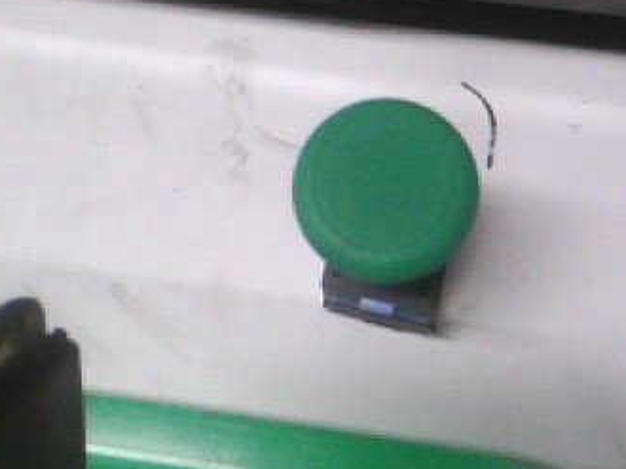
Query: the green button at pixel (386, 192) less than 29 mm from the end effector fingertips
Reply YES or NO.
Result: NO
